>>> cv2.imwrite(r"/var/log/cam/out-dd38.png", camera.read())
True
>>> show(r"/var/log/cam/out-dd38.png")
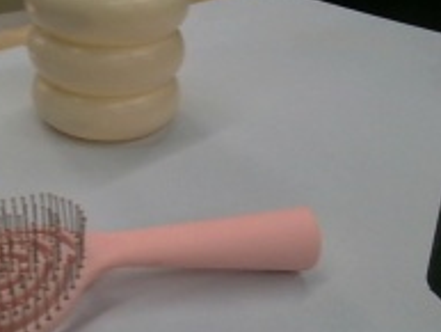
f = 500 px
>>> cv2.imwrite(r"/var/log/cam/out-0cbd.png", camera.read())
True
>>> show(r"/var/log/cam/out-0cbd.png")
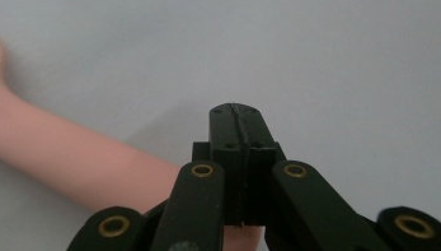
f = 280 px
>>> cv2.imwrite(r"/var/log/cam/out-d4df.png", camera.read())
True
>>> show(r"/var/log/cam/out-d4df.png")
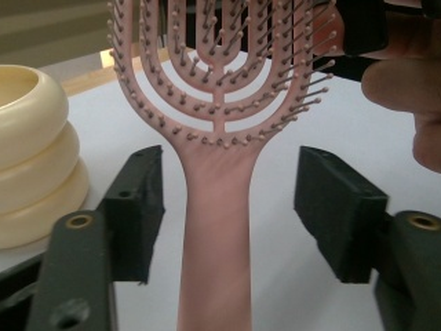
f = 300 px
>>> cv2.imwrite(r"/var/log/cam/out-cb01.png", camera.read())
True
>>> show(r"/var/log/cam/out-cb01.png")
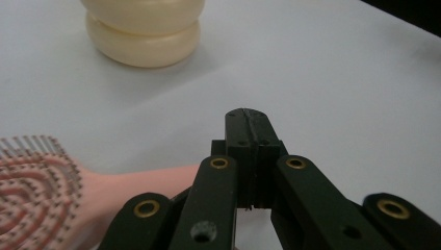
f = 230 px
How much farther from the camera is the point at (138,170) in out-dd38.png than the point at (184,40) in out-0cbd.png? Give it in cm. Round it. 16 cm
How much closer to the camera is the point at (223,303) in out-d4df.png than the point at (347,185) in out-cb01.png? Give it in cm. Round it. 6 cm
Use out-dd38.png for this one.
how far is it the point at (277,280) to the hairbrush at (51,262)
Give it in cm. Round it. 11 cm
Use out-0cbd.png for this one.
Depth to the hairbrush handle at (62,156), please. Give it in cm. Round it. 9 cm
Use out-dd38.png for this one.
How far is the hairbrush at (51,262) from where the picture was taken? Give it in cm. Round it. 20 cm
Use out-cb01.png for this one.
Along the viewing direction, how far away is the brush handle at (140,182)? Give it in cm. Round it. 12 cm
